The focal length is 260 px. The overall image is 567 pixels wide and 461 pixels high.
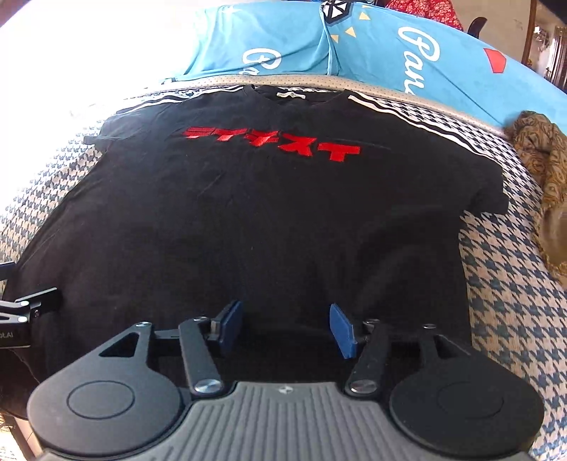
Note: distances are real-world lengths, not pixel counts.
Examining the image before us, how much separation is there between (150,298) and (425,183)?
266 mm

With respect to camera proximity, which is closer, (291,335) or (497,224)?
(291,335)

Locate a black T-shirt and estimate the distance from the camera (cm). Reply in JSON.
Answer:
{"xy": [269, 212], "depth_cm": 21.8}

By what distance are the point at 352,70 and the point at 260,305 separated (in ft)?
1.41

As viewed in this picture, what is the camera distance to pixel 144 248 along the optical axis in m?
0.20

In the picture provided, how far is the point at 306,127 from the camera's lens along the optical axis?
0.30 meters

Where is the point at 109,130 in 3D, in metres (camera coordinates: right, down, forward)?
(-0.295, -0.196, 0.341)

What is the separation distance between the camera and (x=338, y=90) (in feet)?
1.28

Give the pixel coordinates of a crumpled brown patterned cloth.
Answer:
(542, 159)

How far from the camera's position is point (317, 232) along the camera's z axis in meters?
0.20

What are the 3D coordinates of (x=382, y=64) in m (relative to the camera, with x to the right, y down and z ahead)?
(0.171, -0.319, 0.360)

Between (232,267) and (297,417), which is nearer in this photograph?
(297,417)

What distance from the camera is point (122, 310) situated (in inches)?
6.48

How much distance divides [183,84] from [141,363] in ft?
1.75

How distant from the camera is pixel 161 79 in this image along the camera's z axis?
1.485 feet

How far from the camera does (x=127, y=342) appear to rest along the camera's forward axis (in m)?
0.07

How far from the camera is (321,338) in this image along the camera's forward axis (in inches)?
6.05

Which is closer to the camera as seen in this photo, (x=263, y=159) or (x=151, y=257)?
(x=151, y=257)

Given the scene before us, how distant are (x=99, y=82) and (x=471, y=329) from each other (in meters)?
0.86
